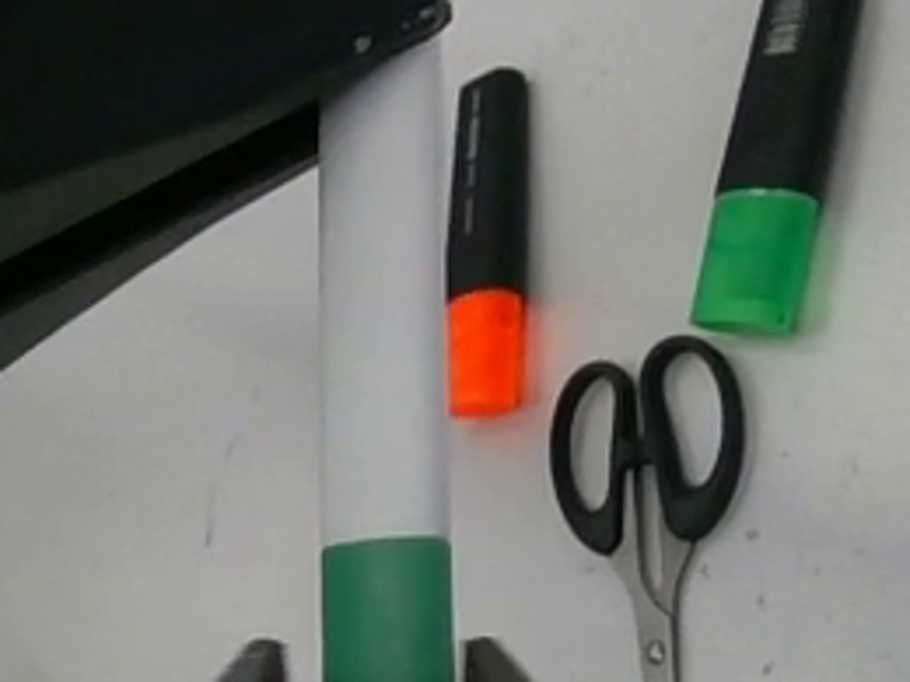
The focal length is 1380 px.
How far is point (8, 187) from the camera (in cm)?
11.2
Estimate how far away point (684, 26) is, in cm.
36.8
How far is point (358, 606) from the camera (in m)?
0.130
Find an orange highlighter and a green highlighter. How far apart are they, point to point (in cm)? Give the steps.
Orange highlighter: at (488, 215), depth ≈ 39.4 cm
Green highlighter: at (754, 278), depth ≈ 31.8 cm
Gap in the image plane ≈ 6.3 cm
Depth gap = 39.4 - 31.8 = 7.6 cm
Distance = √(gap in the image plane² + depth gap²) = √(6.3² + 7.6²) = 9.9 cm
